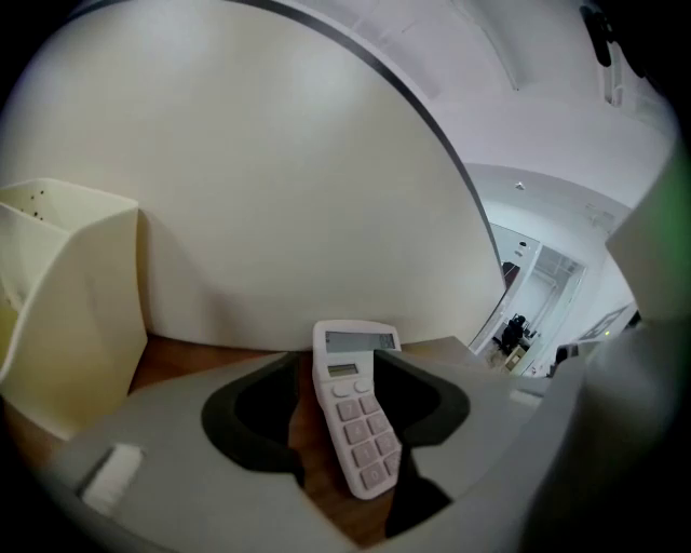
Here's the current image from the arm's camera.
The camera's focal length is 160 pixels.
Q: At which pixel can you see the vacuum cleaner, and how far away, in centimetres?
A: no vacuum cleaner in this image
